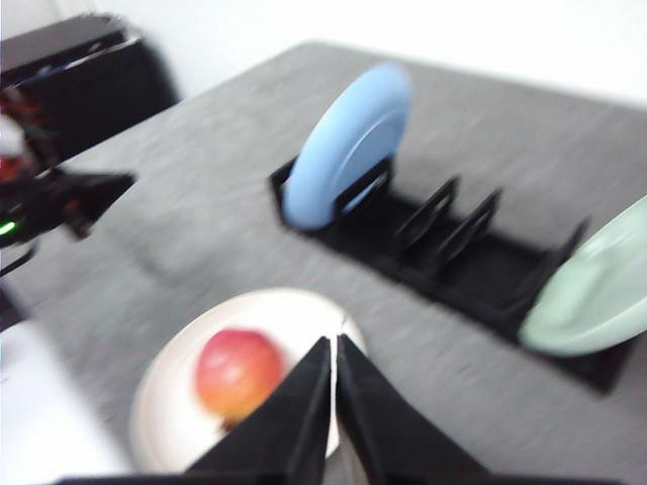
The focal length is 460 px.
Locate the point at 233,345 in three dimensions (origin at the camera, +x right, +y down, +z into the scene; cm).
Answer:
(-8.1, 8.5, 37.6)

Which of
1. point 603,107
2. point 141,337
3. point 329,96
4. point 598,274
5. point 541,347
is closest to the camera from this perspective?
point 541,347

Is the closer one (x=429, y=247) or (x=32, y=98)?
(x=429, y=247)

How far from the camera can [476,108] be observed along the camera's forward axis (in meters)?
0.75

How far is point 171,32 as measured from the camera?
5.104 feet

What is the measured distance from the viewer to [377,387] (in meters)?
0.09

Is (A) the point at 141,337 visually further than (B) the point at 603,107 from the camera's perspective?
No

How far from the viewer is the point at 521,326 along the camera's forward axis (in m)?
0.41

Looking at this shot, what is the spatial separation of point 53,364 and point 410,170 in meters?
0.50

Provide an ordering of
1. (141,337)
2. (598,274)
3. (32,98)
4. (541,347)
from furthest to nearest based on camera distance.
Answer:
(32,98)
(141,337)
(598,274)
(541,347)

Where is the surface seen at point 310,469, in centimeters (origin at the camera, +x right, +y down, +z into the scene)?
(-0.4, 3.9, 7.9)

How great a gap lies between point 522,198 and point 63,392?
0.56 meters

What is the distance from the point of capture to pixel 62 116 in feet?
5.04

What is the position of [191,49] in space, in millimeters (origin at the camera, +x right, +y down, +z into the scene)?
(-465, -636, 1518)

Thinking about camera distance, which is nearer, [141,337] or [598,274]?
[598,274]

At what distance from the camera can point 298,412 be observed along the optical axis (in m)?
0.08

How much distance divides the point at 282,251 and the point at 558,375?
0.32m

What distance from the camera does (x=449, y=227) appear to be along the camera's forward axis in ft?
1.75

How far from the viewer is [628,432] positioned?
0.35m

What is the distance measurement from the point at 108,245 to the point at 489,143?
55.4cm

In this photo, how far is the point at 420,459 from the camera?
69mm

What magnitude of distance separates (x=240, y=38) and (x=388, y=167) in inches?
37.28

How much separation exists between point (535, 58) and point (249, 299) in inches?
24.47
